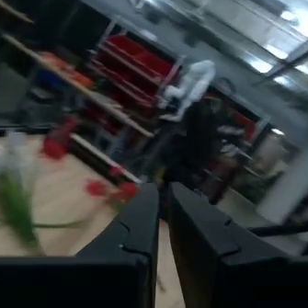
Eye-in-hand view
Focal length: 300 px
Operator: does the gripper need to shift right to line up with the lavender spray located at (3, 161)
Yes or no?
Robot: no
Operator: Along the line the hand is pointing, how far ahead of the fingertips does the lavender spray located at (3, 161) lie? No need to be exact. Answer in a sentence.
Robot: In the gripper's forward direction, the gap from the tips to the lavender spray located at (3, 161) measures 32 cm.
